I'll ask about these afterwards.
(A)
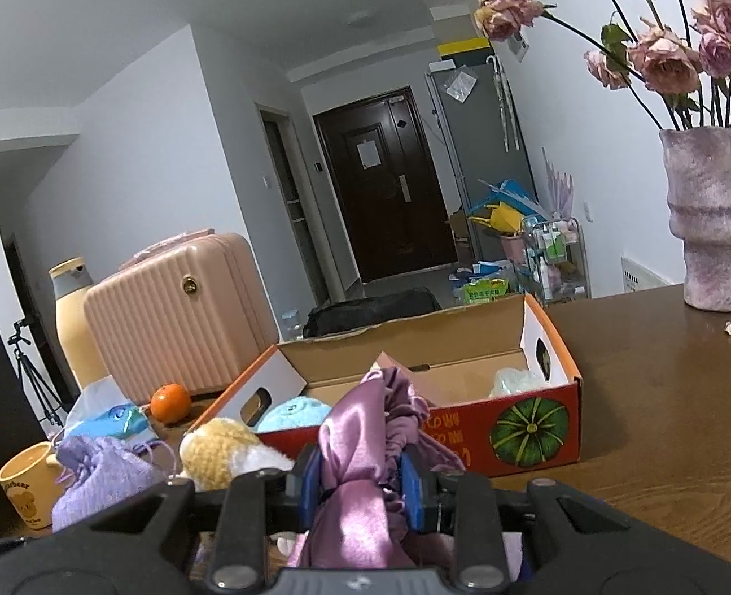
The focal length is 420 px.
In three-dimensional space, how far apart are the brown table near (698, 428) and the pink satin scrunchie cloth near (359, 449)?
0.30 m
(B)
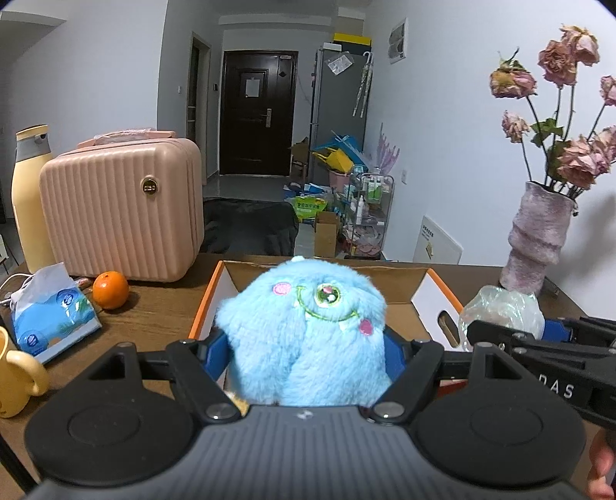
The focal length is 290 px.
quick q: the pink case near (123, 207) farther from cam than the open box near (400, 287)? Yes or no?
no
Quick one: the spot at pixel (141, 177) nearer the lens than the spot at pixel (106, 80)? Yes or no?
yes
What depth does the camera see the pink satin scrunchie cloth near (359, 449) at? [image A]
0.12 m
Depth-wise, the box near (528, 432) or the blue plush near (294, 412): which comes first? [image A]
the box
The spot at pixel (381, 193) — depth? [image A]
4.78 m
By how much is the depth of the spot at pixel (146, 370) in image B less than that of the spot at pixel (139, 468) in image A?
0.12 m
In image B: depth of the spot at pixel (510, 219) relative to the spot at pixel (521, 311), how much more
0.66 m
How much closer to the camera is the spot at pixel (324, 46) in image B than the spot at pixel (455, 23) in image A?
0.79 m
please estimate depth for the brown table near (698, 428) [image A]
0.25 m
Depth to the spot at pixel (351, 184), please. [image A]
4.82 m
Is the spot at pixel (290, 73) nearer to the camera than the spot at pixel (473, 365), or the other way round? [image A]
the spot at pixel (473, 365)
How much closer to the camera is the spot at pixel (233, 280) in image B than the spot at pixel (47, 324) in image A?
3.03 m
